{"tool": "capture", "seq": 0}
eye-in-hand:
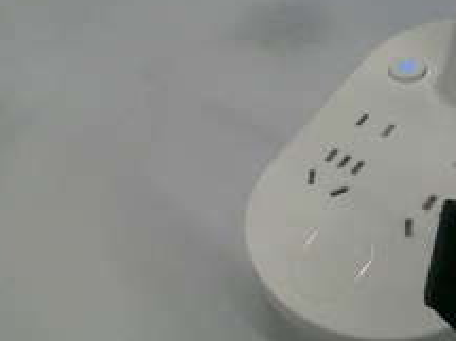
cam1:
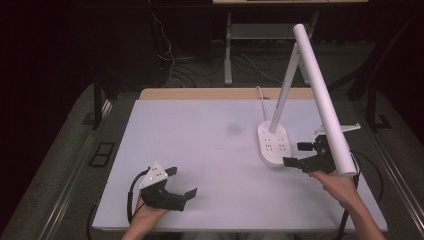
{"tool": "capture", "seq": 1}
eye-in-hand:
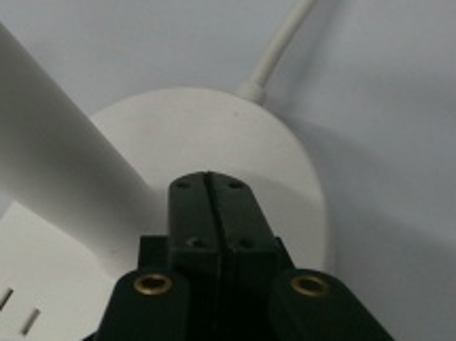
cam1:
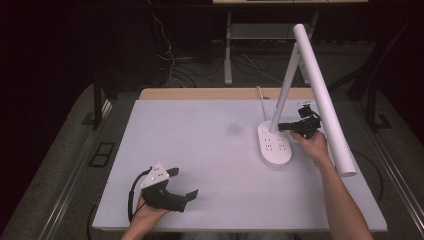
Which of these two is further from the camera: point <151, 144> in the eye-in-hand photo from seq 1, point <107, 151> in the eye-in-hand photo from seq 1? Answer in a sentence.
Point <151, 144> in the eye-in-hand photo from seq 1 is farther.
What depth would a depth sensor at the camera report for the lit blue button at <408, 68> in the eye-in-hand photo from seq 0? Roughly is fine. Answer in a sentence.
The camera is 23cm from the lit blue button at <408, 68> in the eye-in-hand photo from seq 0.
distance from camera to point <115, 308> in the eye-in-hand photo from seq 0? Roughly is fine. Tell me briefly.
Depth: 23cm.
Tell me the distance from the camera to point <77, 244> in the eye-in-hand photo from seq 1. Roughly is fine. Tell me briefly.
13cm from the camera.
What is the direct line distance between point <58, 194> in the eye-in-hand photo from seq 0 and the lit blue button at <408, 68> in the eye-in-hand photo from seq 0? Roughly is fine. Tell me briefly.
approx 20cm
